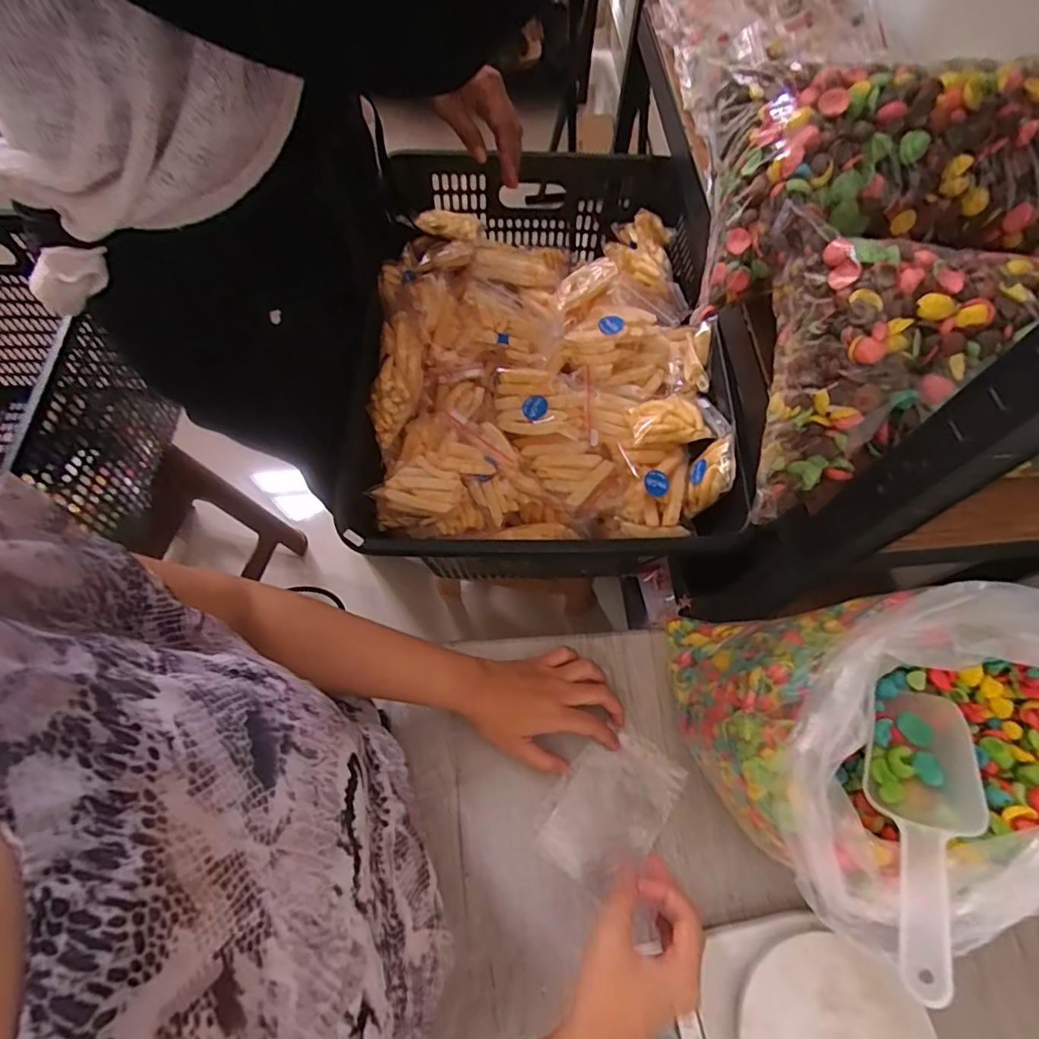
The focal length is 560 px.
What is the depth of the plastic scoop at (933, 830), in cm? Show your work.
Opposite edges: (890, 699), (949, 1003)
Actual size ≈ 16.5 cm
Size in pixels = √((949 − 890)² + (1003 − 699)²) = 310 px
Depth = focal length × actual size / size in pixels = 560 × 16.5 / 310 = 29.8 cm
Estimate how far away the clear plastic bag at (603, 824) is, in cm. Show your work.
Opposite edges: (653, 744), (566, 874)
Actual size ≈ 13.4 cm
Size in pixels = √((653 − 566)² + (874 − 744)²) = 156 px
Depth = focal length × actual size / size in pixels = 560 × 13.4 / 156 = 48.1 cm
